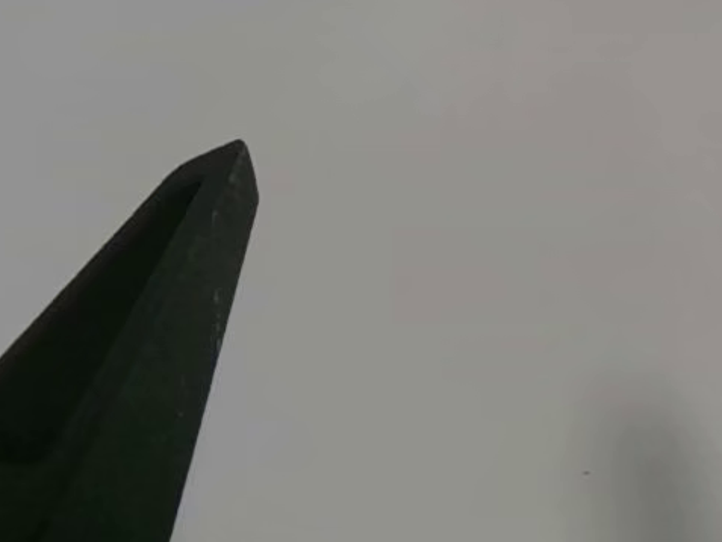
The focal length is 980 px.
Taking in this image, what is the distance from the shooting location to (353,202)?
0.260 metres

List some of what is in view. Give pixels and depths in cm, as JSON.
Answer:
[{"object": "table", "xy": [539, 23], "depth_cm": 29.4}]

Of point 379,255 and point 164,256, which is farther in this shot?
point 379,255

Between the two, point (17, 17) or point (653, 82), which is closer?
point (653, 82)

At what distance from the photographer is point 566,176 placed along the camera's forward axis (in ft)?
0.816

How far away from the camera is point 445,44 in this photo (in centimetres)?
29.7

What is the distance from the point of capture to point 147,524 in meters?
0.091

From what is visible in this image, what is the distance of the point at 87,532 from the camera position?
0.080 m

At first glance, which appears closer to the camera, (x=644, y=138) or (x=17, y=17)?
(x=644, y=138)

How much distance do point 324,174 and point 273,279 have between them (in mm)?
37

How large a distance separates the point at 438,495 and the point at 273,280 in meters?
0.075

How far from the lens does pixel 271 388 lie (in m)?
0.227

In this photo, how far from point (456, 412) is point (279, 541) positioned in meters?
0.043

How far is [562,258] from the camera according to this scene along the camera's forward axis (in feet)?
0.760

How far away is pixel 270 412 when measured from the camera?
0.731 feet

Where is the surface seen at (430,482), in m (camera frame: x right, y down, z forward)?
(0.015, 0.043, 0.202)

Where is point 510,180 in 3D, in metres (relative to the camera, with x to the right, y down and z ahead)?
(0.040, -0.024, 0.253)
